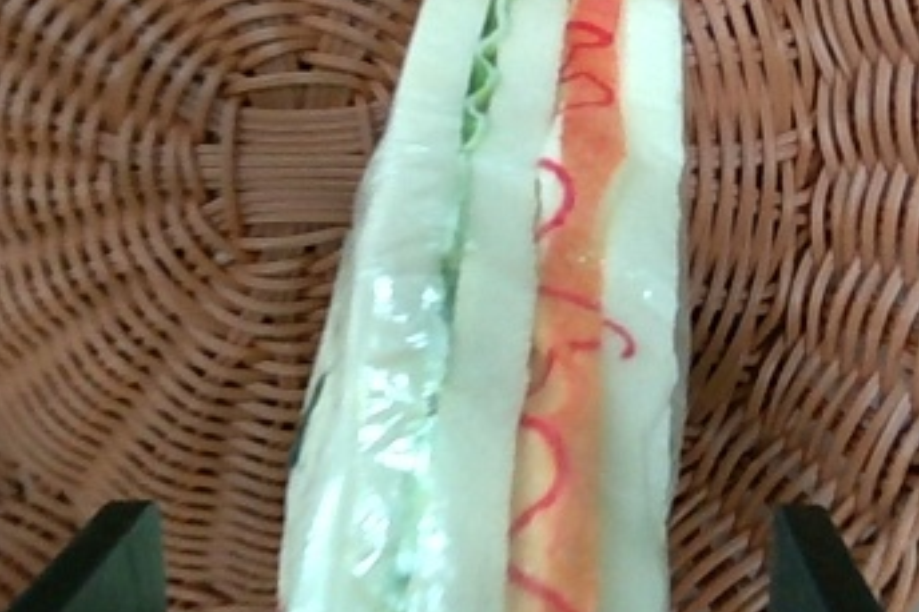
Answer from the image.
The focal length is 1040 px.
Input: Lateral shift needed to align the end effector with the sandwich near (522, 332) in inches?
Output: right: 0.3 in
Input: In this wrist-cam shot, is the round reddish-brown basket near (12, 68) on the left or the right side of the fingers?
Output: left
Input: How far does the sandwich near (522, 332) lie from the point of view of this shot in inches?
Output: 5.9 in
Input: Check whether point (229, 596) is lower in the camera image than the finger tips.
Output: yes
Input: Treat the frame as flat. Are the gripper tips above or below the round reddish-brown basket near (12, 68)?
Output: below
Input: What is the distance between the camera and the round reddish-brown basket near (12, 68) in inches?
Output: 8.6 in
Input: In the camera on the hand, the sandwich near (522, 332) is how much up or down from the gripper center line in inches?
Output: up: 1.3 in
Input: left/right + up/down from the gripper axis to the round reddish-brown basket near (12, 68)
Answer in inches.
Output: left: 4.0 in, up: 2.7 in
